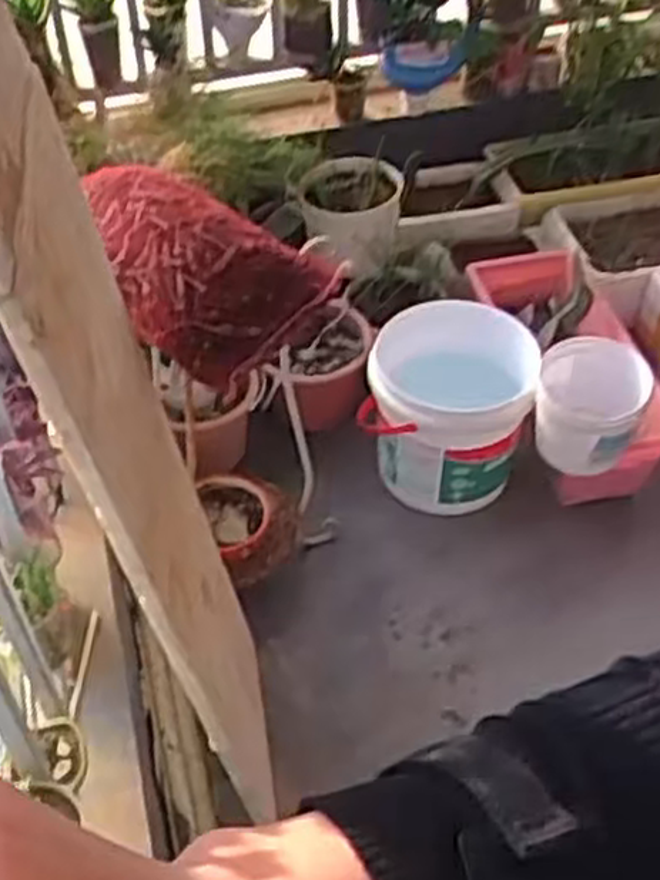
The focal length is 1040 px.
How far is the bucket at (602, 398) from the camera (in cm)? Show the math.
Edges: (593, 336), (593, 476)
Real span ≈ 20.6 cm
Apparent span = 476 − 336 = 140 px
Distance = focal length × real span ÷ apparent span = 1040 × 20.6 ÷ 140 = 153.0 cm
